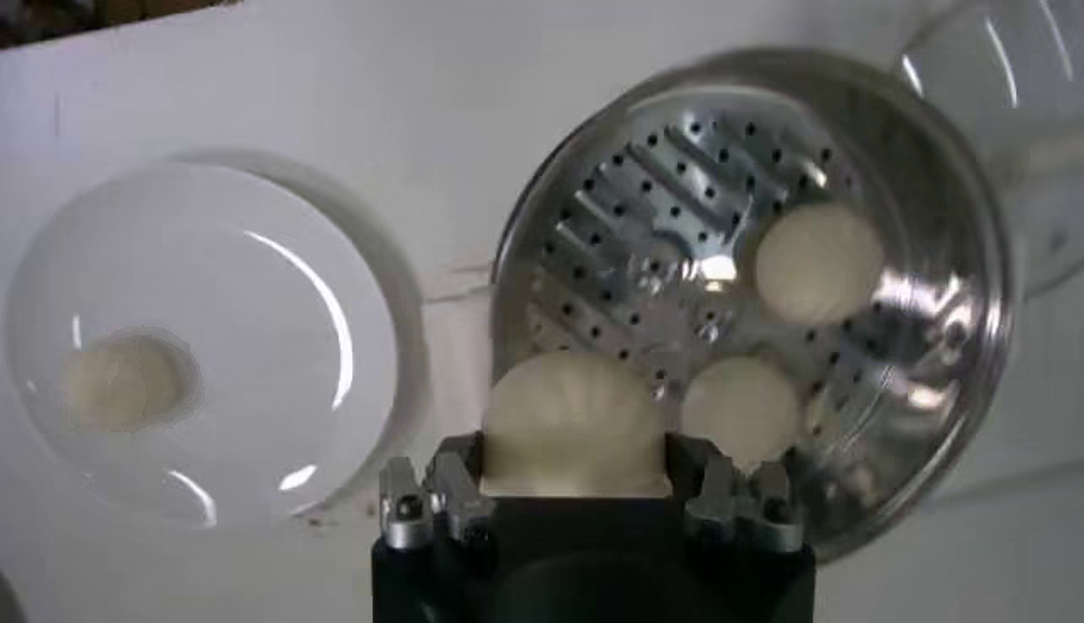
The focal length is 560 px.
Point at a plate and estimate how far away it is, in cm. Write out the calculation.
Pixel: (190, 254)
Edge pixels: (62, 209), (339, 486)
Apparent size = √((339 − 62)² + (486 − 209)²) = 392 px
Physical size ≈ 32.5 cm
Distance from the camera = focal length × physical size ÷ apparent size = 560 × 32.5 ÷ 392 = 46.4 cm
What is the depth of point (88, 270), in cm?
46.2
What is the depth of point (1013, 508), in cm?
58.4
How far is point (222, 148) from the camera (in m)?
0.456
